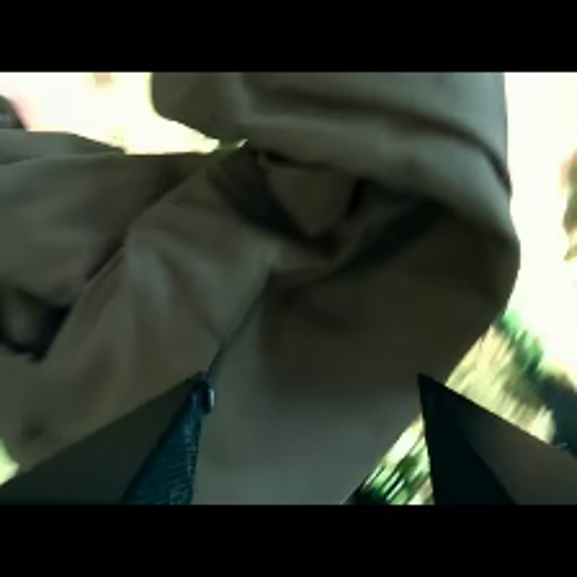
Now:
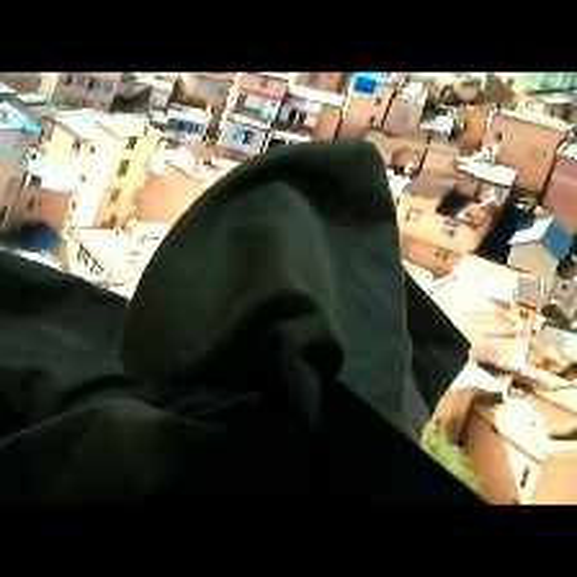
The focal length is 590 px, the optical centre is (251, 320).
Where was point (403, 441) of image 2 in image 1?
on the gripper
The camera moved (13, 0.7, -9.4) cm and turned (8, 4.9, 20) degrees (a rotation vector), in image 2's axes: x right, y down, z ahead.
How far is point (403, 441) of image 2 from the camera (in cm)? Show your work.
Match in image 1: it moves with the camera, so can't triangulate
Depth by eye ≈ 12.0 cm
